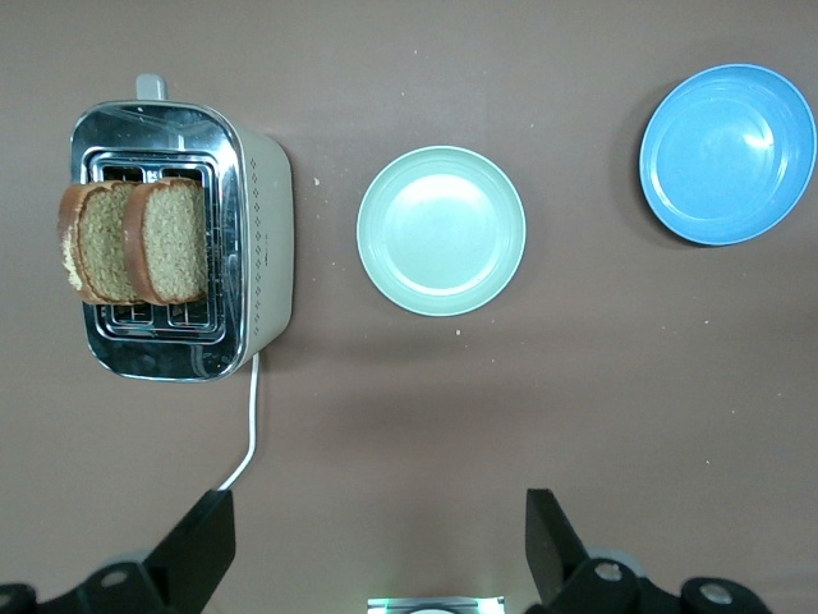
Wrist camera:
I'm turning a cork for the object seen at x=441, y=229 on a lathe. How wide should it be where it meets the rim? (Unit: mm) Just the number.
185
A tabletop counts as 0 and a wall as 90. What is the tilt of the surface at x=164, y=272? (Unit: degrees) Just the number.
78
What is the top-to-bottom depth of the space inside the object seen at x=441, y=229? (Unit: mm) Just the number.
16
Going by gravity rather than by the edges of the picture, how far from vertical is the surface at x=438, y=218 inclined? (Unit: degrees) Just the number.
90
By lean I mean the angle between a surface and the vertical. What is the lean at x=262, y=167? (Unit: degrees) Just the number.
0
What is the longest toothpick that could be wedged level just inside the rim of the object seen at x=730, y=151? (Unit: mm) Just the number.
181
